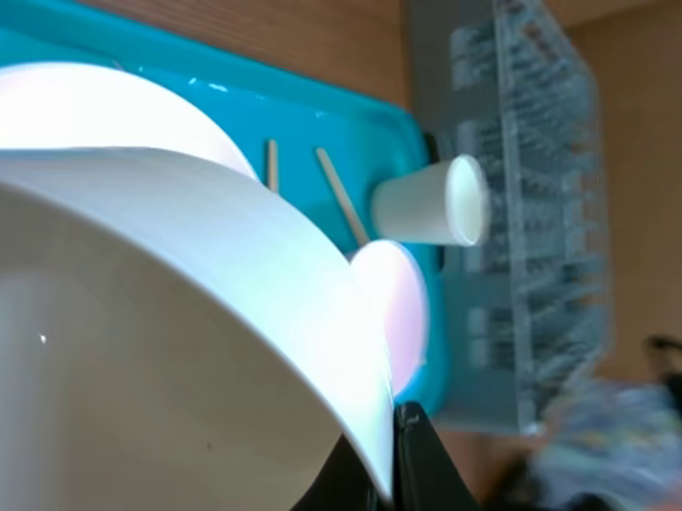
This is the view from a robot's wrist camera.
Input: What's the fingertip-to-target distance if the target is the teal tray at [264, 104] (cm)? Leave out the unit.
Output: 27.2
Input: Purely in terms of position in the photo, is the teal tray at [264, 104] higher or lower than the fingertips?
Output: higher
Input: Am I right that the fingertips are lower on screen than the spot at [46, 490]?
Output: no
